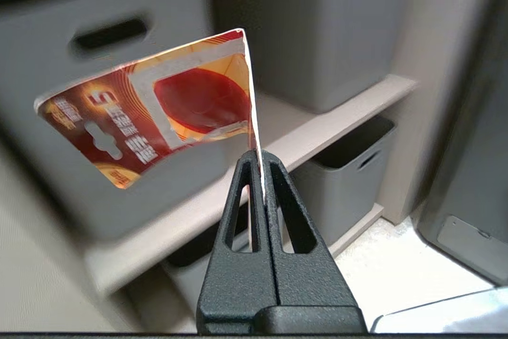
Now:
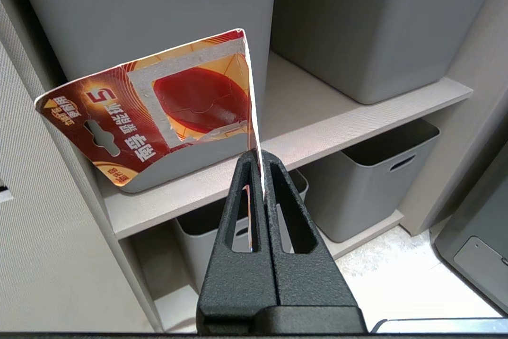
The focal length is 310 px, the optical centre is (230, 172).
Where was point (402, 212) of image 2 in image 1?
[381, 205]
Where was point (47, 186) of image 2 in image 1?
[18, 261]
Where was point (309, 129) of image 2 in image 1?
[273, 146]
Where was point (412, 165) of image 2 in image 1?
[378, 159]
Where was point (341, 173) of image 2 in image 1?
[313, 182]
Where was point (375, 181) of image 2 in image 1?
[348, 181]
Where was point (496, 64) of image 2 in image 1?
[431, 55]
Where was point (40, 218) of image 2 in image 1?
[18, 293]
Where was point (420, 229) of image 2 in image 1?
[401, 217]
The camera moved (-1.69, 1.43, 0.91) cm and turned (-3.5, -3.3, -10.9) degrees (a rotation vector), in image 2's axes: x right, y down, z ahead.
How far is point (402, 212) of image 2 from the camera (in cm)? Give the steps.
Same point in image 1: (381, 205)
Lens distortion: small
With the camera's turn undone = (381, 205) rotated by (3.5, 3.3, 10.9) degrees = (395, 217)
Disparity in x = 395 - 402 = -7 px, too small to triangulate
Depth ≈ 89.9 cm
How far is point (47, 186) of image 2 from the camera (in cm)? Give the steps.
Same point in image 1: (18, 261)
Lens distortion: small
With the camera's turn undone = (18, 261) rotated by (3.5, 3.3, 10.9) degrees = (35, 200)
Disparity in y = 200 - 186 = 14 px
Pixels from centre = 200 - 172 = 28 px
Depth = (focal length · move down - pixels from centre · move ahead) / disparity = (310 · 1.43 - 28 · 0.91) / 14 = (443.3 - 25.48) / 14 = 417.82 / 14 = 29.8 cm
